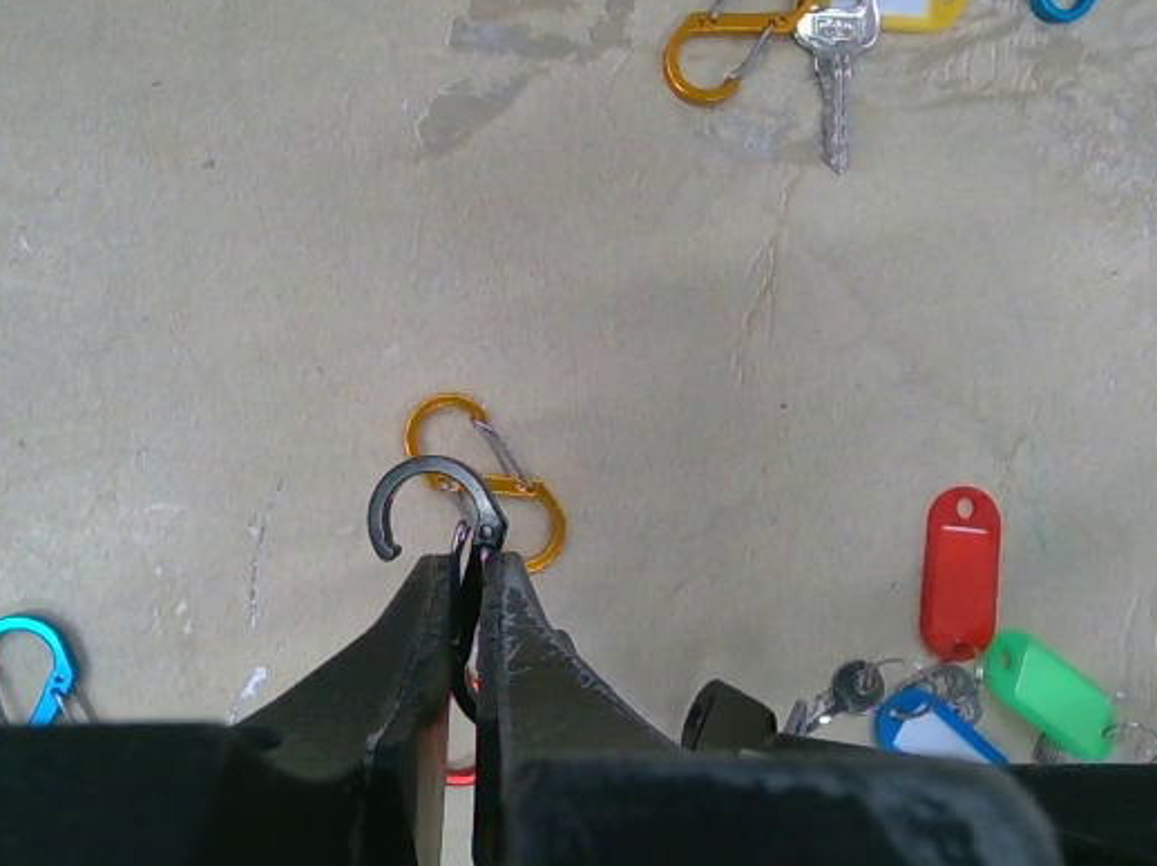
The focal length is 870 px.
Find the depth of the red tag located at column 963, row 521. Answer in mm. approximately 243 mm
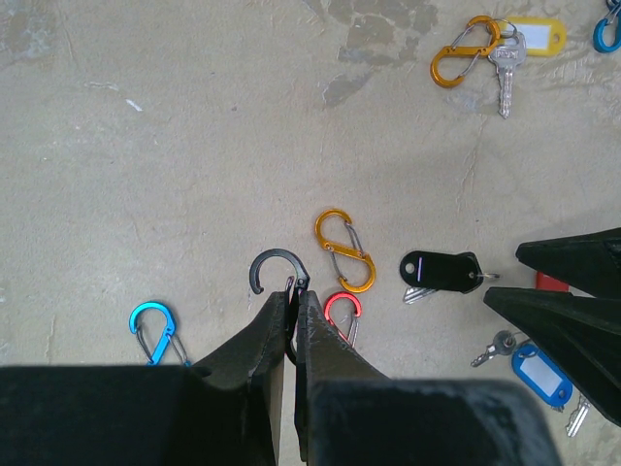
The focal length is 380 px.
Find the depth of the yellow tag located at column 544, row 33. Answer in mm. approximately 238 mm
